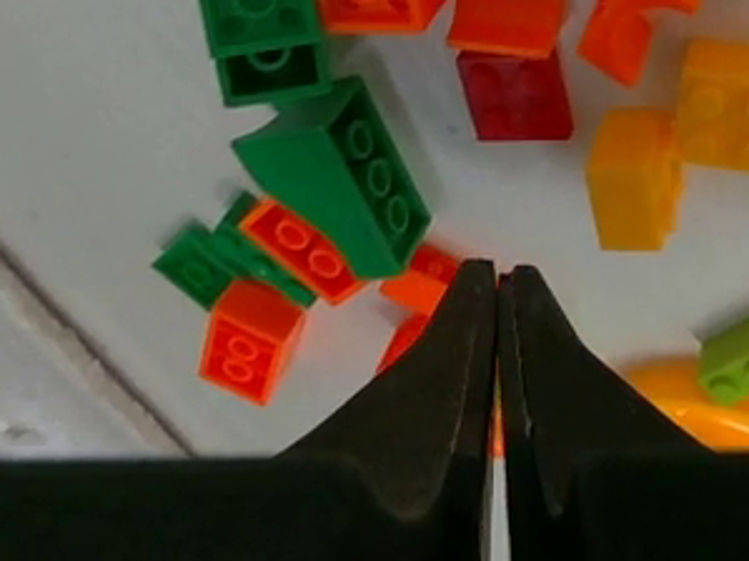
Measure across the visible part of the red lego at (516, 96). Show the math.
True size ≈ 1.6 cm
Edge pixels: (467, 96), (567, 96)
Apparent size = 567 − 467 = 100 px
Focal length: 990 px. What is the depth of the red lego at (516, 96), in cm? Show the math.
Depth = focal length × true size / apparent size = 990 × 1.6 / 100 = 15.8 cm
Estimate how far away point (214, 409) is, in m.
0.238
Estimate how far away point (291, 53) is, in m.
0.149
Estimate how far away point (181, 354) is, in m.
0.229
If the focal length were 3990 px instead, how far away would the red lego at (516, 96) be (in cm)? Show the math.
Depth = focal length × true size / apparent size = 3990 × 1.6 / 100 = 63.8 cm
